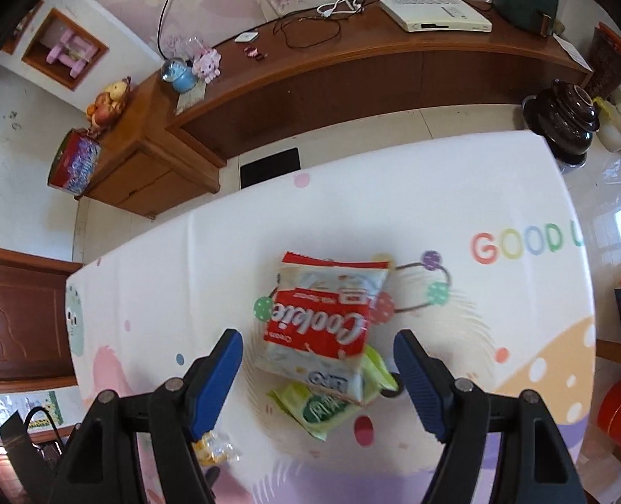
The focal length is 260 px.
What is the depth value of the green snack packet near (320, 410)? ~142 millimeters
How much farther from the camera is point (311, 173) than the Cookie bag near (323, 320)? ~52 millimeters
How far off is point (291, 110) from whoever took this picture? ~821 millimeters
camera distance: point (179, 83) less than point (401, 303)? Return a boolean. false
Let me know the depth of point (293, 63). ~617 millimeters
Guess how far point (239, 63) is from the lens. ~688 millimeters
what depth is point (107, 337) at ~250 millimeters
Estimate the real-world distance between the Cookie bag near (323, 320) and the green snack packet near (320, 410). ~62 millimeters
